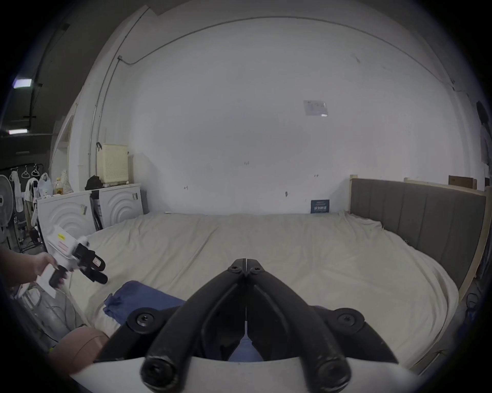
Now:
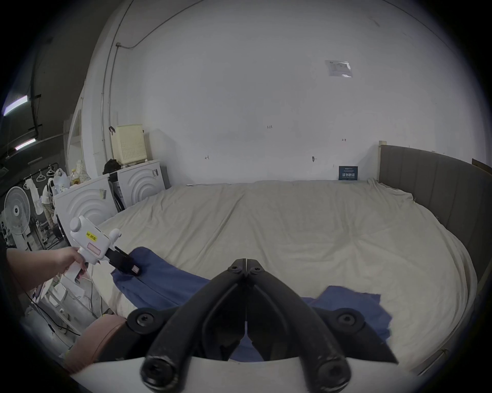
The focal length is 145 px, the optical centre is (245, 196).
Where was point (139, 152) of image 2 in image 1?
[122, 173]
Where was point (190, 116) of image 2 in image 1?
[174, 144]
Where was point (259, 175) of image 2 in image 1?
[236, 208]
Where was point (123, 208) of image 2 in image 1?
[101, 227]
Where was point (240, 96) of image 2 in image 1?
[223, 129]
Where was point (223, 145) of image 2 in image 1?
[203, 176]
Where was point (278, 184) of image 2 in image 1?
[254, 218]
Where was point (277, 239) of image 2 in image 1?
hidden
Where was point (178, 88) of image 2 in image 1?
[166, 114]
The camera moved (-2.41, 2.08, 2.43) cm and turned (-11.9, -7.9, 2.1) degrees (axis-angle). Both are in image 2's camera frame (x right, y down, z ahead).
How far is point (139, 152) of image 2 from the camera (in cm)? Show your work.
Same point in image 1: (122, 173)
Lens distortion: too large to triangulate
Estimated depth ~ 139.3 cm
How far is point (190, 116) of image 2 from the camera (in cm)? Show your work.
Same point in image 1: (174, 144)
Lens distortion: too large to triangulate
Estimated depth ~ 130.4 cm
